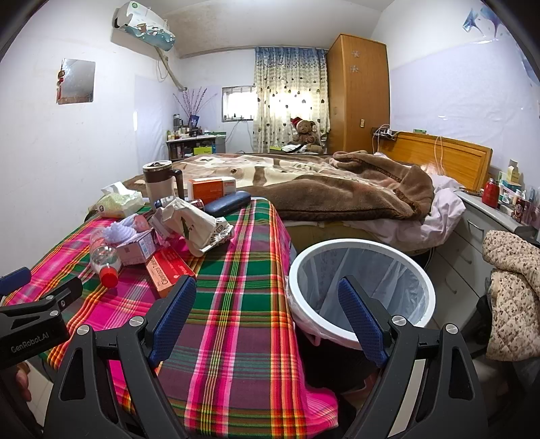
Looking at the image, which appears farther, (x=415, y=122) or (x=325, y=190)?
(x=415, y=122)

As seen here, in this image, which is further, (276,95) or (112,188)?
(276,95)

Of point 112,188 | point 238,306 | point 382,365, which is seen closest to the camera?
point 382,365

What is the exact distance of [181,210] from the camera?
0.317 metres

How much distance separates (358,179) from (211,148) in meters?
1.887

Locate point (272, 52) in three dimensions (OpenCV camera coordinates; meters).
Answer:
(0.107, -2.339, 2.120)

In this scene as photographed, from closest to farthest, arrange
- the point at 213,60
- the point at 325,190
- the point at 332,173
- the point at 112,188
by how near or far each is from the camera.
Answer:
the point at 112,188 → the point at 325,190 → the point at 332,173 → the point at 213,60

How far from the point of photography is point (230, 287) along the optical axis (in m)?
0.278

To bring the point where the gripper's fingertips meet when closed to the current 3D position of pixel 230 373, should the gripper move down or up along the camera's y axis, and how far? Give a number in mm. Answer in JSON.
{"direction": "down", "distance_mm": 107}

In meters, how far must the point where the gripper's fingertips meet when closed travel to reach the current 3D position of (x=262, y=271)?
0.183

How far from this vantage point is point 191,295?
4.12 inches

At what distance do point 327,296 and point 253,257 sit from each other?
0.192 metres

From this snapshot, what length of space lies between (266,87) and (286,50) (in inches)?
25.94

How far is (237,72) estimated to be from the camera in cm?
232.8

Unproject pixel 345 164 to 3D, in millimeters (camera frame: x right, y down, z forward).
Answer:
(597, -437, 1415)

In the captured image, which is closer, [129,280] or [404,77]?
[129,280]

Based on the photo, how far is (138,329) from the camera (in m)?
0.063

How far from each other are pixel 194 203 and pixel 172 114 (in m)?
2.662

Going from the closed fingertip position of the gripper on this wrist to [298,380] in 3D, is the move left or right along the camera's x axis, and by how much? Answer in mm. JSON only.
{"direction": "right", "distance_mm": 31}

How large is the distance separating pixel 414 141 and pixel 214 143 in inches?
87.63

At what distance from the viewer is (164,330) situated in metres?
0.070

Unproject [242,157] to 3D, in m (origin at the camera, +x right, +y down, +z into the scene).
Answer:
(-0.197, -0.595, 1.799)

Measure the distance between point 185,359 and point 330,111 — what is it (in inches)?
112.26

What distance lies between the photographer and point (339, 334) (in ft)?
0.638

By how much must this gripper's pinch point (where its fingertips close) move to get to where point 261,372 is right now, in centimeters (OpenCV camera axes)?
(-0.4, 10.5, 3.3)

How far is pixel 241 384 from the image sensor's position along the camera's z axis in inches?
5.86

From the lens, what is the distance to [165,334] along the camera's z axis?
0.070 meters
